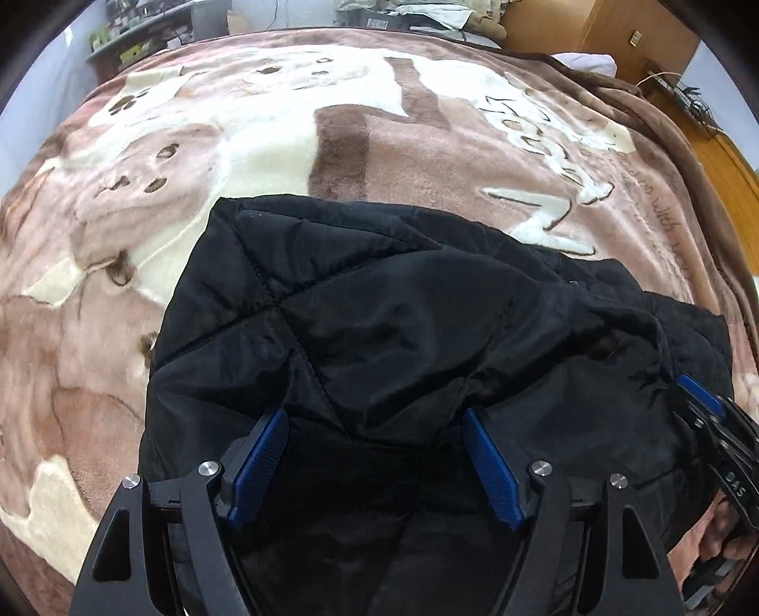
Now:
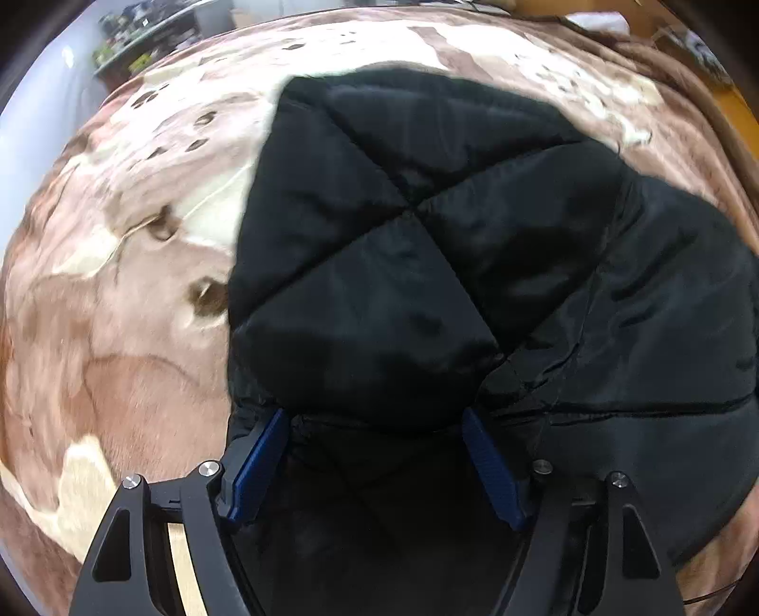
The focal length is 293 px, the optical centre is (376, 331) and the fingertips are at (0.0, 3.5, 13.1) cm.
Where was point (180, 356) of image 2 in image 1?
[134, 401]
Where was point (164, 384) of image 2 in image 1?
[121, 422]
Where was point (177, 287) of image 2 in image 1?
[131, 336]
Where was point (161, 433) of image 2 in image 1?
[119, 464]
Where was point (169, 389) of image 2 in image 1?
[125, 427]
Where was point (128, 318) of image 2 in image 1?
[90, 356]
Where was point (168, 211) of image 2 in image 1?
[125, 257]
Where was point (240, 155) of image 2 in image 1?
[190, 208]
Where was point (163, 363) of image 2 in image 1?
[120, 403]
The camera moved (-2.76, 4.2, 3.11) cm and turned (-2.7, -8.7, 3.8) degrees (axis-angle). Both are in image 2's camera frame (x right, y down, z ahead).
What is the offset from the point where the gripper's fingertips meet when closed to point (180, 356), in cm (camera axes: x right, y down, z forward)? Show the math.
In image 1: (134, 401)
Lens distortion: too large to triangulate
Estimated depth ~ 17.1 cm
Right of the camera ~ -13.7 cm
Down from the camera ~ 1.8 cm
Offset = (right, down, depth) - fingertips = (-13.7, 1.8, 17.1) - (0.0, 3.5, 13.1) = (-13.7, -1.7, 4.0) cm
Between the fingers? no
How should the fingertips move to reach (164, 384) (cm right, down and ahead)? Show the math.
In image 1: (121, 422)
Lens distortion: too large to triangulate
Estimated depth ~ 16.4 cm
Right of the camera ~ -14.9 cm
Down from the camera ~ 3.8 cm
Offset = (right, down, depth) - fingertips = (-14.9, 3.8, 16.4) - (0.0, 3.5, 13.1) = (-14.9, 0.3, 3.3) cm
Between the fingers? no
